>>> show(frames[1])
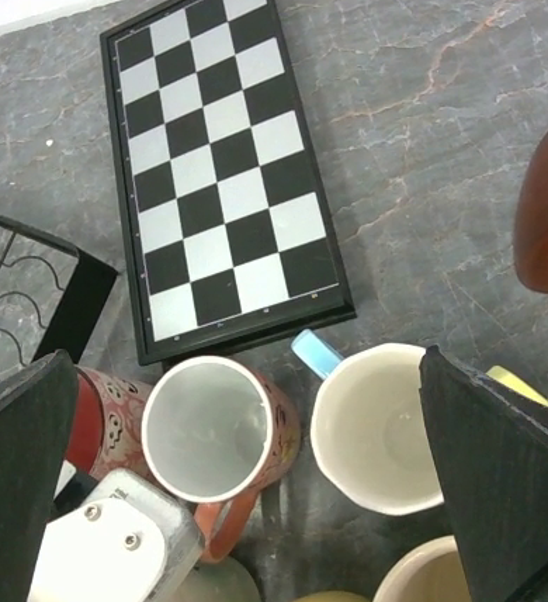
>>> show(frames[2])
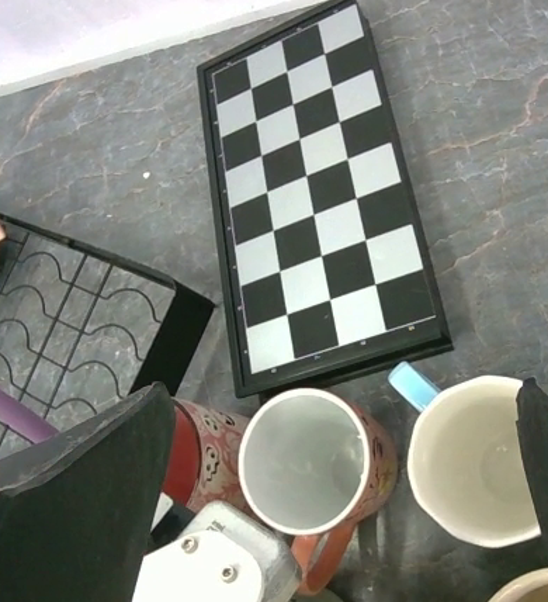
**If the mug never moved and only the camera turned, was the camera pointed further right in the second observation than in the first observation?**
no

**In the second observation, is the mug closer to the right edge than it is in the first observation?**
yes

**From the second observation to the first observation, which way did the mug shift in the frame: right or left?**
left

